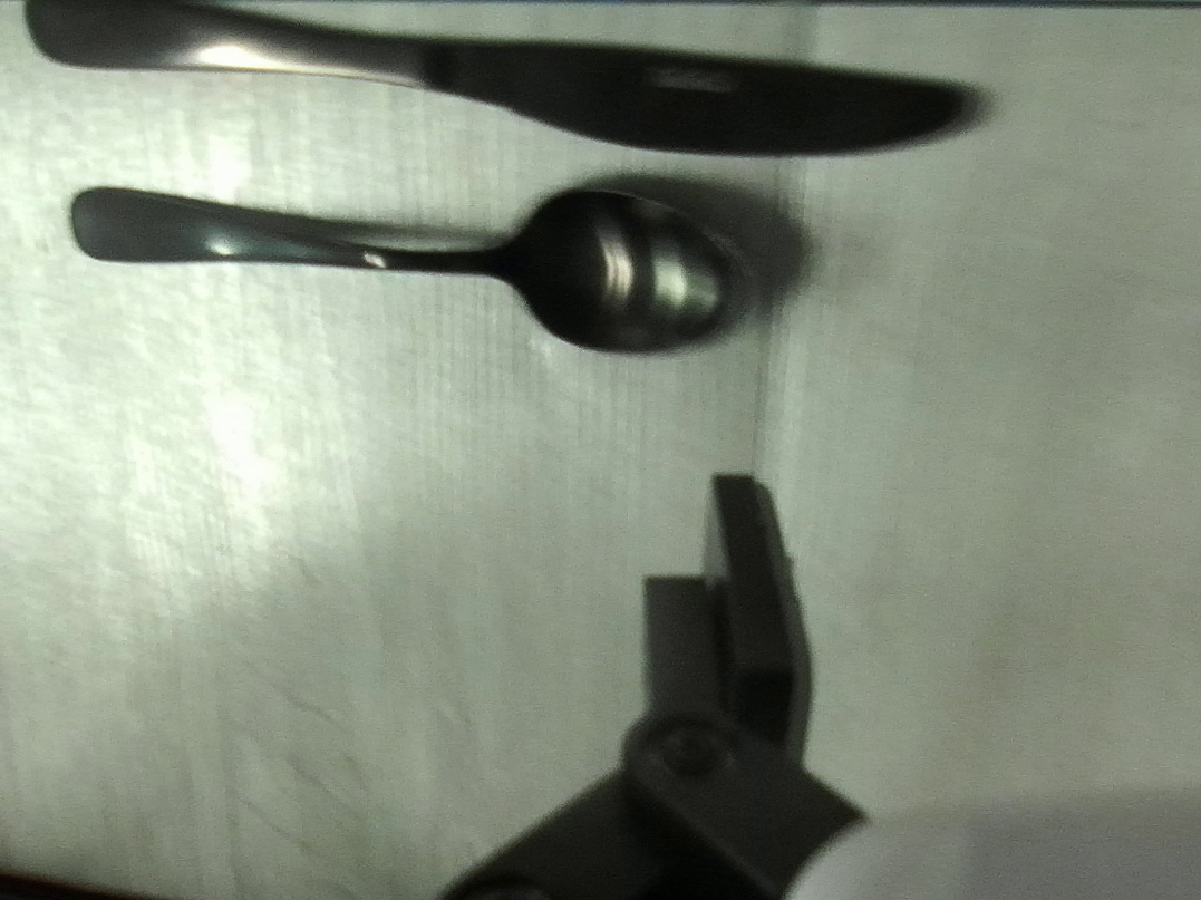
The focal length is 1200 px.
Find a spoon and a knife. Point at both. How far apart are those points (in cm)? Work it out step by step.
Spoon: pixel (622, 274), depth ≈ 29.0 cm
Knife: pixel (622, 94), depth ≈ 28.1 cm
Gap across the image ≈ 4.0 cm
Depth gap = 29.0 − 28.1 = 0.9 cm
Straight-line distance = √(gap across the image² + depth gap²) = √(4.0² + 0.9²) = 4.1 cm
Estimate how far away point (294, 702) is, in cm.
38.9
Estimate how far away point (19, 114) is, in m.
0.328
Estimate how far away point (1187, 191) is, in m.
0.260
